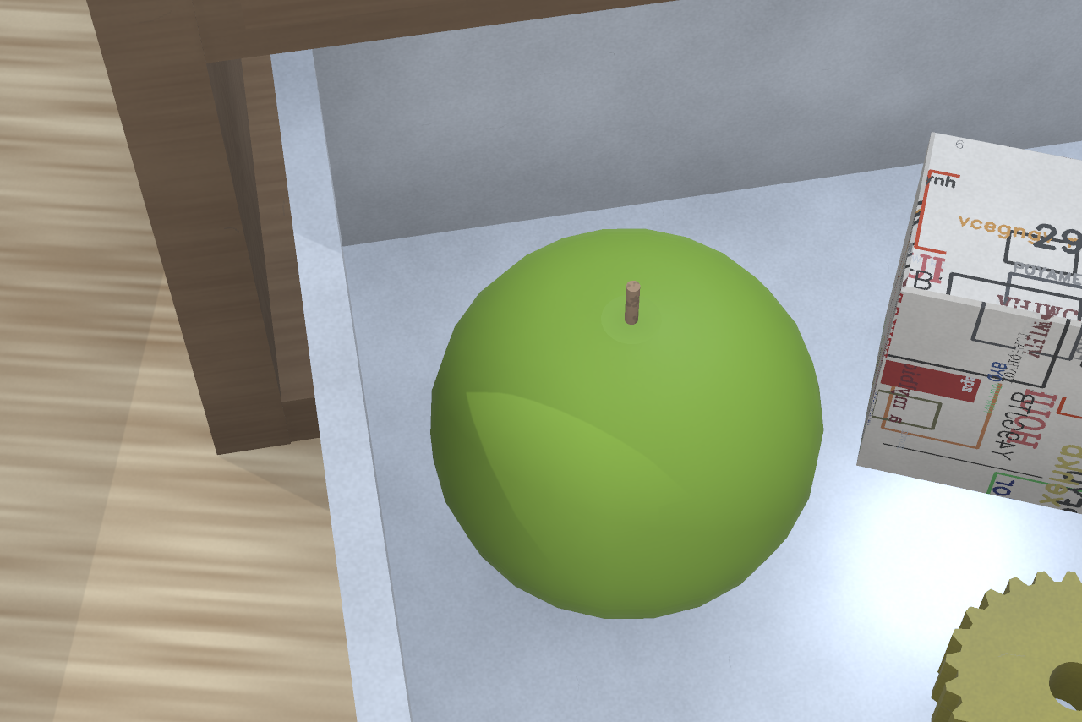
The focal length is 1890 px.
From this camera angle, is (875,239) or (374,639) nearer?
(374,639)

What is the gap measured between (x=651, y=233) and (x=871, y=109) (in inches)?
3.73

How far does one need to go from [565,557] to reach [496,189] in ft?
0.39

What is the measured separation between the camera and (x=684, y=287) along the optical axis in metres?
0.35

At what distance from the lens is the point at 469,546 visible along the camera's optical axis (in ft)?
1.31

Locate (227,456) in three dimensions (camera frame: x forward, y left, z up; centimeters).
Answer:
(43.6, 7.2, -2.2)

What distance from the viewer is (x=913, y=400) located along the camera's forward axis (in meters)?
0.38

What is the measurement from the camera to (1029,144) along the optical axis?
1.504ft

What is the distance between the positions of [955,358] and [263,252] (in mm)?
166

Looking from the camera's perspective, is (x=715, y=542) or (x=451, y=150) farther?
(x=451, y=150)

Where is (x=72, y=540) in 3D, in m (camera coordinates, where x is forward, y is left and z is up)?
(0.424, 0.105, -0.040)

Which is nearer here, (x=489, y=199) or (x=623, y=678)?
(x=623, y=678)

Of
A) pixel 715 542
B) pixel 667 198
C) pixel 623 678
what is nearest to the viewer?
pixel 715 542

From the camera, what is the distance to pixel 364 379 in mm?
423

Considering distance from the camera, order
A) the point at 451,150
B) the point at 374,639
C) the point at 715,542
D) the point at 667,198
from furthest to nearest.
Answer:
the point at 667,198, the point at 451,150, the point at 715,542, the point at 374,639

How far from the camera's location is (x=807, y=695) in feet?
1.25

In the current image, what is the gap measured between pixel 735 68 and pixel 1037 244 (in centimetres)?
8.7

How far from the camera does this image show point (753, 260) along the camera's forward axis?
44.1cm

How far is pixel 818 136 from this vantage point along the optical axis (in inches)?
17.38

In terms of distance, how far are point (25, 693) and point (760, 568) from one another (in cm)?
15.9

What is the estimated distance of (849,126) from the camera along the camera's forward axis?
1.444 feet

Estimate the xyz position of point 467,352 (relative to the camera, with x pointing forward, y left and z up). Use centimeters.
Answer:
(35.6, 1.4, 0.2)

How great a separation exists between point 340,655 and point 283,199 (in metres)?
0.12
